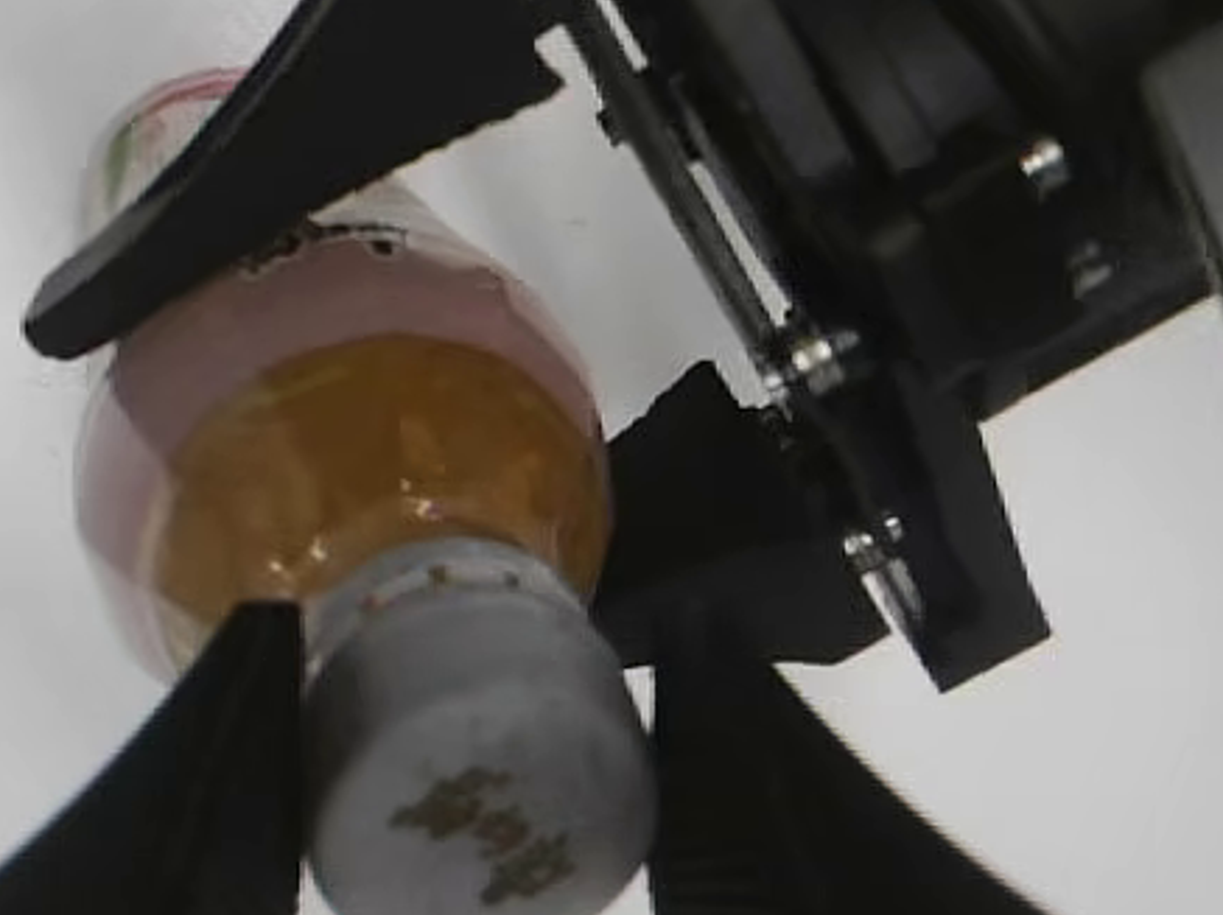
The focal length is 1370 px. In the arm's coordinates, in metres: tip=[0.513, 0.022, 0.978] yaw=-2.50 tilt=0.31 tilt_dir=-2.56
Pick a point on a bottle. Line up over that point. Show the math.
Bottle: at (337, 440)
Where the gripper would land: (483, 717)
Error right in the image ≈ -0.006 m
Error up in the image ≈ 0.014 m
Image right, in the arm's axes = (cos(yaw), sin(yaw)) = (cos(-2.50), sin(-2.50)) = (-0.801, -0.598)
Image up, in the arm's axes = (-sin(yaw), cos(yaw)) = (0.598, -0.801)
Move = error right * image right + error up * image up = -0.006 * (-0.801, -0.598) + 0.014 * (0.598, -0.801) = (0.013, -0.008) m
Goal = tip + move = (0.513, 0.022) + (0.013, -0.008) = (0.526, 0.014) m
Length of the move = sqrt(0.013^2 + (-0.008)^2) = 0.015 m
Lined up already (within 0.02 m)? 0.015 < 0.02, so yes
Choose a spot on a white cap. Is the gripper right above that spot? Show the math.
White cap: at (482, 790)
Where the gripper would land: (483, 717)
Error right in the image ≈ -0.004 m
Error up in the image ≈ 0.004 m
Image right, in the arm's axes = (cos(yaw), sin(yaw)) = (cos(-2.50), sin(-2.50)) = (-0.801, -0.598)
Image up, in the arm's axes = (-sin(yaw), cos(yaw)) = (0.598, -0.801)
Move = error right * image right + error up * image up = -0.004 * (-0.801, -0.598) + 0.004 * (0.598, -0.801) = (0.006, -0.001) m
Goal = tip + move = (0.513, 0.022) + (0.006, -0.001) = (0.519, 0.021) m
Length of the move = sqrt(0.006^2 + (-0.001)^2) = 0.006 m
Lined up (within 0.02 m)? 0.006 < 0.02, so yes
